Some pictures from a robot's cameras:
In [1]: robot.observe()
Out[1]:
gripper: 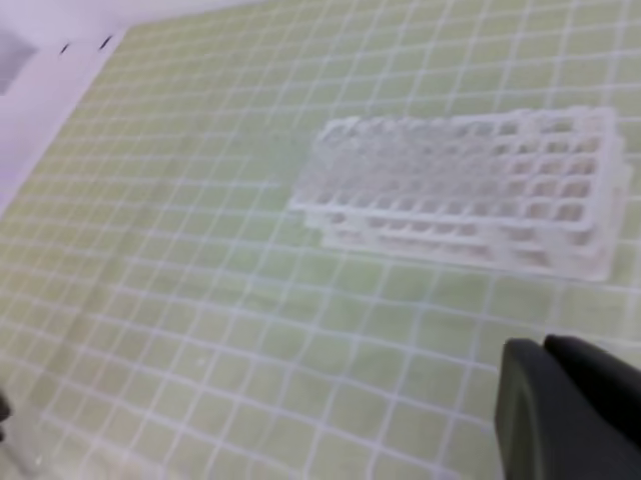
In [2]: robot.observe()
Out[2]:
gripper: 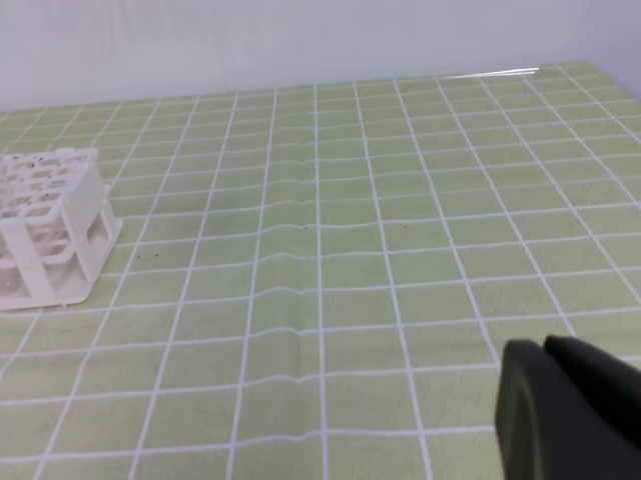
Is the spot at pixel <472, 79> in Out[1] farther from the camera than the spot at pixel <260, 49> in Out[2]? nope
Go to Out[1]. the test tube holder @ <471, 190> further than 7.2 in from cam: yep
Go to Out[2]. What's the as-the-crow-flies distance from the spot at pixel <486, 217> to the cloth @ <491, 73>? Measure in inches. 13.2 in
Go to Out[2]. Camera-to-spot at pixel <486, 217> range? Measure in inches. 18.0 in
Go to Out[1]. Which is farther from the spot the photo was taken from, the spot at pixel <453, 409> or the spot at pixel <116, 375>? the spot at pixel <116, 375>
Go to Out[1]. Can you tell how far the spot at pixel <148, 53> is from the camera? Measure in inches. 39.0 in
